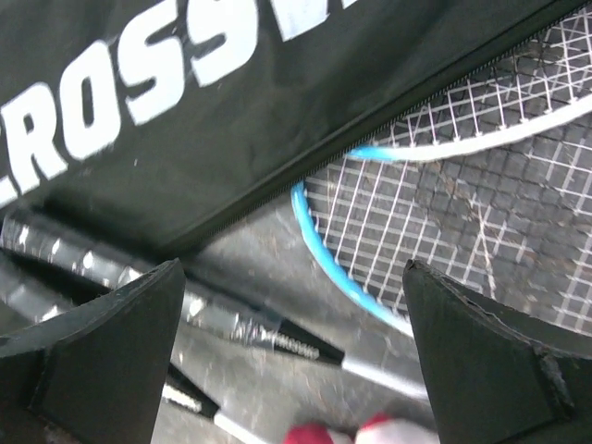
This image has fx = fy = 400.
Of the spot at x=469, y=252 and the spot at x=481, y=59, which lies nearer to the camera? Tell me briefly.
The closer one is the spot at x=481, y=59.

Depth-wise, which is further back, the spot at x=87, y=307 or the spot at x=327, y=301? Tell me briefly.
That's the spot at x=327, y=301.

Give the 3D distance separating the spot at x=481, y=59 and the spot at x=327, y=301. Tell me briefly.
The distance is about 14.0 cm.

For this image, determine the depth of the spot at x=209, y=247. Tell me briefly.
Depth: 23.9 cm.

